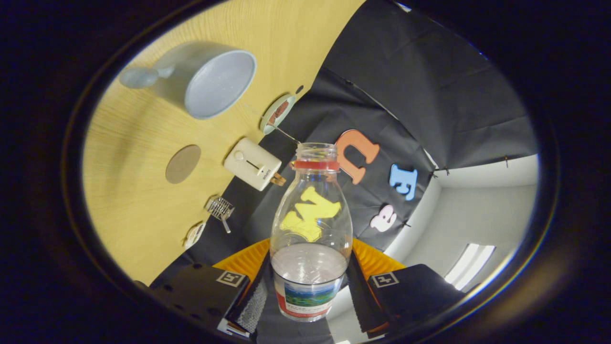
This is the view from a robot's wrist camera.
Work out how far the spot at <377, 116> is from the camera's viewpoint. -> 96.4 cm.
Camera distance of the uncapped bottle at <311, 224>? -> 9.3 cm.
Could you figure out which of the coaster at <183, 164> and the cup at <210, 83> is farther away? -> The coaster.
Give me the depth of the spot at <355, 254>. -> 9.9 cm.
